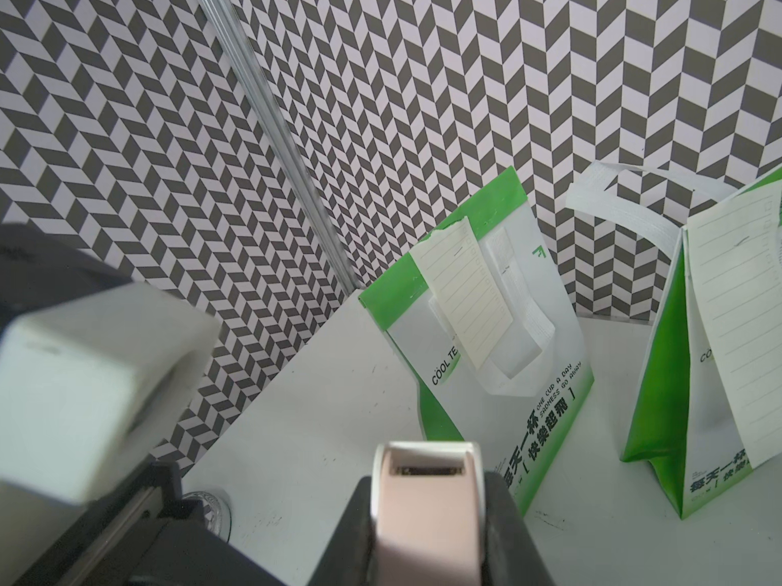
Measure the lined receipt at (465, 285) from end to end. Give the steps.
Actual span ~ 11.0 cm
Edge pixels: (436, 230), (497, 342)
Apparent span = sqrt((497 - 436)**2 + (342 - 230)**2) = 128 px
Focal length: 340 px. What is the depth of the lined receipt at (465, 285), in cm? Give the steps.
Depth = focal length * actual span / apparent span = 340 * 11.0 / 128 = 29.2 cm
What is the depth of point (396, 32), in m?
0.422
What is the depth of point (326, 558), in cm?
6.4
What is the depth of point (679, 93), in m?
0.321
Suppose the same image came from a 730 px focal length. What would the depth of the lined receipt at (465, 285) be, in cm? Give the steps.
Depth = focal length * actual span / apparent span = 730 * 11.0 / 128 = 62.7 cm
